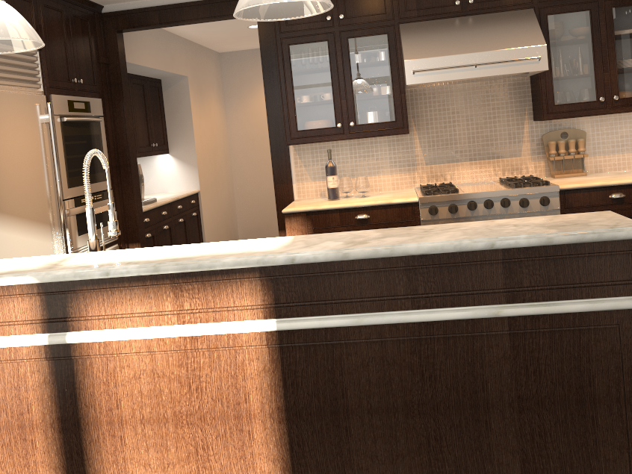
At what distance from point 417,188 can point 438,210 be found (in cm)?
65

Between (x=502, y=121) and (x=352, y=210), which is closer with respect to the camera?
(x=352, y=210)

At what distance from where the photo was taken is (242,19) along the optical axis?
6.83ft

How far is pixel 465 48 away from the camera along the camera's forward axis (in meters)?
4.32

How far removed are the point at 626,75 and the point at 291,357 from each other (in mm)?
3693

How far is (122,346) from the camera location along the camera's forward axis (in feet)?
6.42

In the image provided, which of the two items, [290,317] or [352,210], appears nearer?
[290,317]

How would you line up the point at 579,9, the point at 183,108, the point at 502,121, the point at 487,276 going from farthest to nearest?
the point at 183,108 > the point at 502,121 > the point at 579,9 > the point at 487,276

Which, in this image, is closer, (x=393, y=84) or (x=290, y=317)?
(x=290, y=317)

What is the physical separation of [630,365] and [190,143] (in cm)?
602

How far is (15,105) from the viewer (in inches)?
152

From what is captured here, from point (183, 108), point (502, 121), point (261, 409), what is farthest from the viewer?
point (183, 108)

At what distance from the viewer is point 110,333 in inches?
76.4

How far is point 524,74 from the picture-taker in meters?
4.76

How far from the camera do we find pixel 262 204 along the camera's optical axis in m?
8.84

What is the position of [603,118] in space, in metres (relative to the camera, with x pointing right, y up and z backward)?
(2.12, 0.88, -4.83)

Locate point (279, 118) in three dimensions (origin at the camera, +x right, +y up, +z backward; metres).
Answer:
(-0.28, 0.93, -5.08)

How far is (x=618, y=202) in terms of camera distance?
4.34m

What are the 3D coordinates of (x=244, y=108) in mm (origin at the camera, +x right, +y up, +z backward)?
(-950, 1706, -8641)

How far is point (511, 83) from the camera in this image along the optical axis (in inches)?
191

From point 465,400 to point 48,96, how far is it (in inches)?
137

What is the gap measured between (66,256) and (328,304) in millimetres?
924

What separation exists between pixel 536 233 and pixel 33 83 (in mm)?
3487
